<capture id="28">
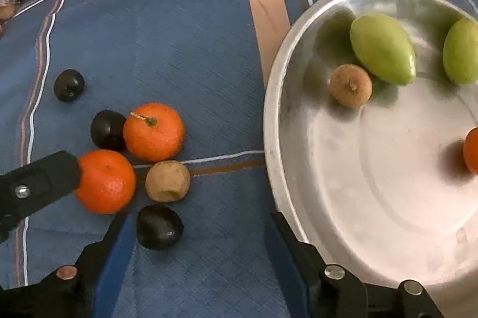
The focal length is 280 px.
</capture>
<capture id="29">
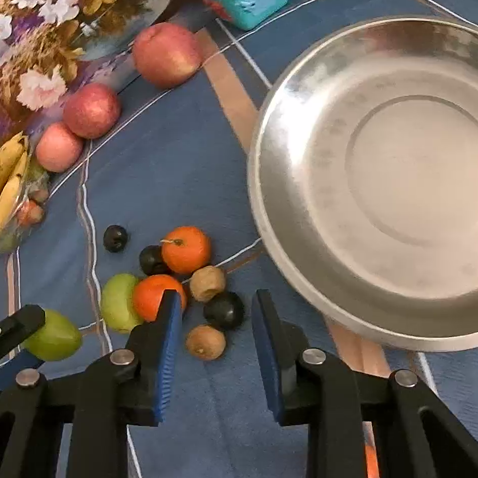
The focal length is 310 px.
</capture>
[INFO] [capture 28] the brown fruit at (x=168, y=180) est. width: 2.5 cm
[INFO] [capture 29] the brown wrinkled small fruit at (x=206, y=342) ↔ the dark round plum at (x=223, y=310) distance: 2.4 cm
